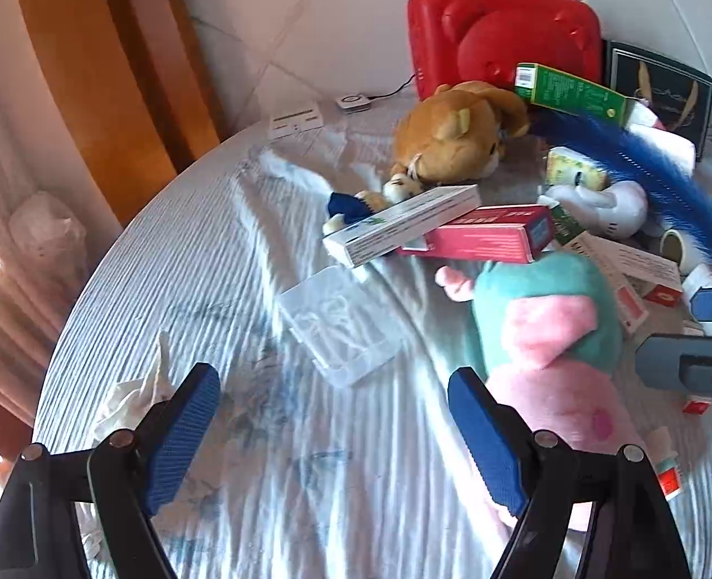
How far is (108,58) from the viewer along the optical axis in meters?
0.452

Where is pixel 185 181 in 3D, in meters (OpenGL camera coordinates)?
(-0.294, 0.187, -0.522)

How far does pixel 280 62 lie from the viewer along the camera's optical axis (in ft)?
2.005

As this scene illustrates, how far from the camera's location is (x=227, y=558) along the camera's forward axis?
0.155 meters

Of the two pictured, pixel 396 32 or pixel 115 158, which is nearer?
pixel 396 32

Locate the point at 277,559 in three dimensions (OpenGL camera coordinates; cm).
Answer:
(-4.3, -16.4, -15.5)

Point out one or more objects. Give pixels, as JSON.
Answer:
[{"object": "clear plastic box", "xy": [338, 324]}]

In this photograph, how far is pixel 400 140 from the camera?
1.118 ft

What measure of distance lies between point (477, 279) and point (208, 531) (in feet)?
0.802

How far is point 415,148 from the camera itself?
1.052ft

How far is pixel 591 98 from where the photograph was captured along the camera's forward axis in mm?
307

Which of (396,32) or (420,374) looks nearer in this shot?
(420,374)

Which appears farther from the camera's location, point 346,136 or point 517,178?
point 346,136

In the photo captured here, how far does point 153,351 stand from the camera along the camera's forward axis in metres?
0.280

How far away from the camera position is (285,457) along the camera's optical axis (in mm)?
203

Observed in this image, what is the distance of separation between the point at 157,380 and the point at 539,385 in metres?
0.243

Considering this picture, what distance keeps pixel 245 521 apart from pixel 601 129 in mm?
482

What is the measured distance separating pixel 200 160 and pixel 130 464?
0.643m
